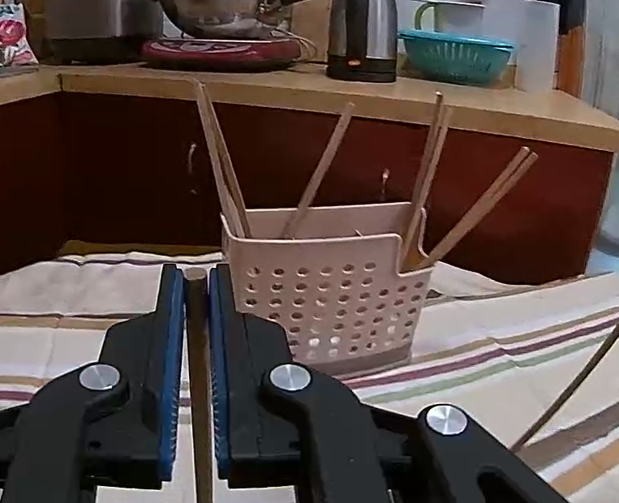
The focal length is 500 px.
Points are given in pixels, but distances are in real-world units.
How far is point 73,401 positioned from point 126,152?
95.5 cm

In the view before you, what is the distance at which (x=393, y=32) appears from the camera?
927 millimetres

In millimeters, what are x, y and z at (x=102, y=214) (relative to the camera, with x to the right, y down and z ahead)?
(-446, -73, 1019)

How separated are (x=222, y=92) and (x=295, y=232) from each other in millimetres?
496

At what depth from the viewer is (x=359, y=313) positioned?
42.6 cm

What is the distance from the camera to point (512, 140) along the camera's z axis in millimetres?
767

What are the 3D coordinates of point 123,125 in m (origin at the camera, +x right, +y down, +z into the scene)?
(-0.364, -0.246, 0.914)

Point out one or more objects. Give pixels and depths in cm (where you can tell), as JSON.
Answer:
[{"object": "kettle", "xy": [364, 23], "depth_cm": 87.9}, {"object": "chopstick", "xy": [204, 484]}, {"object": "counter", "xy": [357, 96]}, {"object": "wok", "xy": [221, 12], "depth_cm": 96.9}, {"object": "pale pink perforated utensil holder", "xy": [328, 290], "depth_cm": 40.2}]

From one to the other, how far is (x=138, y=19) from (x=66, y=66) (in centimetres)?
20.9

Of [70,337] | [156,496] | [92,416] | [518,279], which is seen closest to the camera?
[92,416]

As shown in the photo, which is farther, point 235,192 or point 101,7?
point 101,7

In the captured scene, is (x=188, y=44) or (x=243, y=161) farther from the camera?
(x=188, y=44)

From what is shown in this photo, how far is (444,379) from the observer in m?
0.461

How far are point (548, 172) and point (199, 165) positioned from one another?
2.077 ft

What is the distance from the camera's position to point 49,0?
947mm

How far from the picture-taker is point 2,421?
6.7 cm

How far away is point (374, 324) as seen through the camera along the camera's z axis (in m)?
0.438

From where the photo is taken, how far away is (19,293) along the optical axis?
1.704ft
